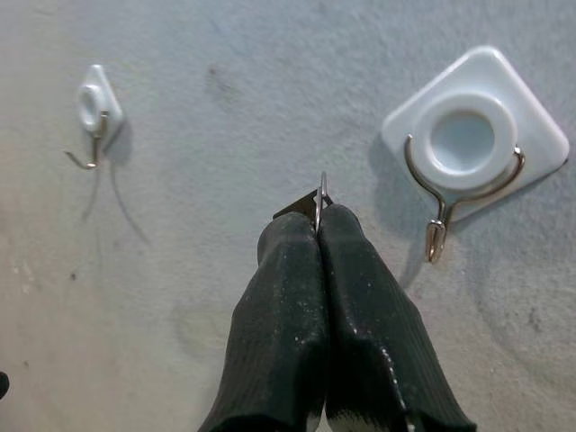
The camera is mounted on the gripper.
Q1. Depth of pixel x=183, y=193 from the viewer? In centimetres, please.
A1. 21.0 cm

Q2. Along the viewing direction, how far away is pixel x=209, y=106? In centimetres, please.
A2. 18.4 cm

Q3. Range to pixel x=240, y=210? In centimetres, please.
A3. 18.7 cm

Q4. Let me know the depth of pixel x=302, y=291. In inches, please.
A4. 2.5 in

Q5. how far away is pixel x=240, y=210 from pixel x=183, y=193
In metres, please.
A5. 0.044 m

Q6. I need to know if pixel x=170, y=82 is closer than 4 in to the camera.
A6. No

